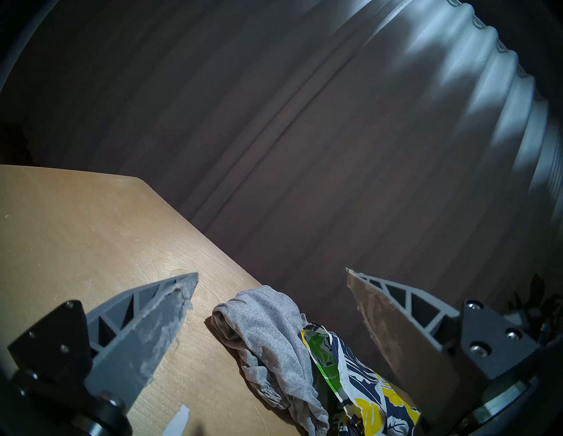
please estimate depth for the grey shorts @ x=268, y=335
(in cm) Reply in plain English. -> The distance from the camera to the grey shorts @ x=268, y=335 is 26.7 centimetres.
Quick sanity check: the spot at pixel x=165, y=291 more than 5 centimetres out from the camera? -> Yep.
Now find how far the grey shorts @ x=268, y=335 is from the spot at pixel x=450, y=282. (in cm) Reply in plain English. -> A string stretched from the spot at pixel x=450, y=282 to the grey shorts @ x=268, y=335 would measure 115.5 centimetres.
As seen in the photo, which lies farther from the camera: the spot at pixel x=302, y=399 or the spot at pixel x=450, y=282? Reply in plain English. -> In this photo, of the spot at pixel x=302, y=399 and the spot at pixel x=450, y=282, the more distant one is the spot at pixel x=450, y=282.
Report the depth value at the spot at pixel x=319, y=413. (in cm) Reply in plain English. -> The distance between the lens and the spot at pixel x=319, y=413 is 20.7 centimetres.
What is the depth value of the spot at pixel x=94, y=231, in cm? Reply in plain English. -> Relative to the camera, the spot at pixel x=94, y=231 sits at a depth of 24.8 centimetres.
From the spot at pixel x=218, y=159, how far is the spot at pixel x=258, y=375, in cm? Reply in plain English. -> The distance from the spot at pixel x=218, y=159 to the spot at pixel x=258, y=375 is 91.8 centimetres.
